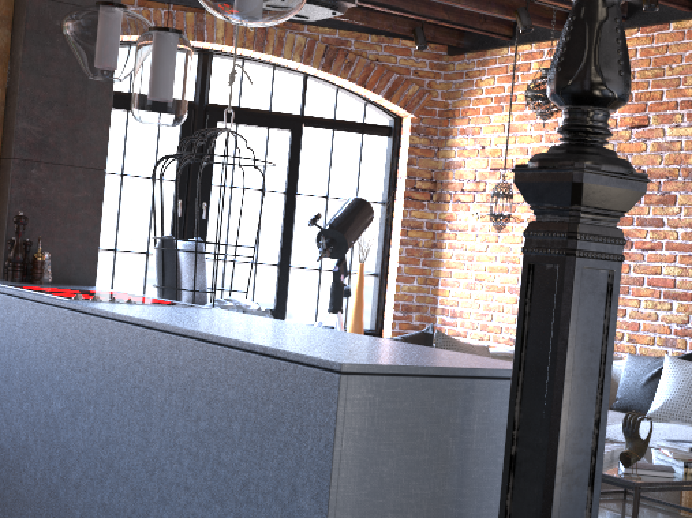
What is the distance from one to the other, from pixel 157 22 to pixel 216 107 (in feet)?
2.42

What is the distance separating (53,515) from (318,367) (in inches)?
61.8

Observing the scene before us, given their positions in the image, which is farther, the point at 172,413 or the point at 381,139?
the point at 381,139

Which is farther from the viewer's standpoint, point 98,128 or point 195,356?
point 98,128

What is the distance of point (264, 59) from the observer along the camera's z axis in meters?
8.44

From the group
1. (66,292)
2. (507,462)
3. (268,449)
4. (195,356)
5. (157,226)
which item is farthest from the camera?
(157,226)

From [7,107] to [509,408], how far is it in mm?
3369

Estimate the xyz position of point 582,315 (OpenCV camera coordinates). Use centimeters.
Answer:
(46, 11, 233)

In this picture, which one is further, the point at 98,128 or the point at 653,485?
the point at 98,128

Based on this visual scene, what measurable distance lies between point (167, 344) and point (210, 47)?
5.44 m

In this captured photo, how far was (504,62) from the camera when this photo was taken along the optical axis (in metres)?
8.08

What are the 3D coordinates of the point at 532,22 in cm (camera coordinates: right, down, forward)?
(114, -144, 738)

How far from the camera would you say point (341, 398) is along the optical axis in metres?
2.42

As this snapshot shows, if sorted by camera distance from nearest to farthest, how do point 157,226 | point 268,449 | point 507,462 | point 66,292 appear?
1. point 507,462
2. point 268,449
3. point 66,292
4. point 157,226

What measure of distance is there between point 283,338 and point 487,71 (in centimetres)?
555

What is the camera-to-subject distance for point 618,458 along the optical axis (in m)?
4.47

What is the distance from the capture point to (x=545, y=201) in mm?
2358

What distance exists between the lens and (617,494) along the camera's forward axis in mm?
5335

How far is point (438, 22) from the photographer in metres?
7.65

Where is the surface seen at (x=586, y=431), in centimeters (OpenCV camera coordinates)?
(47, 34, 235)

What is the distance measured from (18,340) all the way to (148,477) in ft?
3.85

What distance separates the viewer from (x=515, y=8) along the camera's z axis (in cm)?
729

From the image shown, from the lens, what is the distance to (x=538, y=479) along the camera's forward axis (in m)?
2.32
